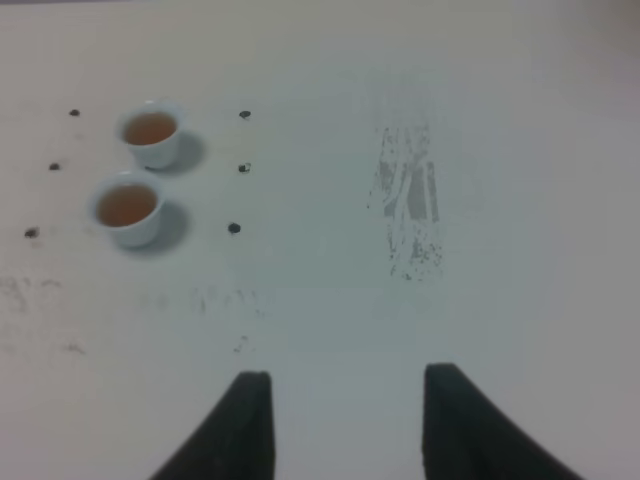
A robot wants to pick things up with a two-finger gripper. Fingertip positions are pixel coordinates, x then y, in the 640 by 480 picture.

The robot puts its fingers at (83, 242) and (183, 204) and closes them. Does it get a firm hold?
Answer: Yes

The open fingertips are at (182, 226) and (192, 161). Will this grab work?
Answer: No

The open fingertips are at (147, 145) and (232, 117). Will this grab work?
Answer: No

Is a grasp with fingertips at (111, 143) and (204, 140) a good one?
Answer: Yes

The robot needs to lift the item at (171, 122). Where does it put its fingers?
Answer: [[110, 160], [200, 135]]

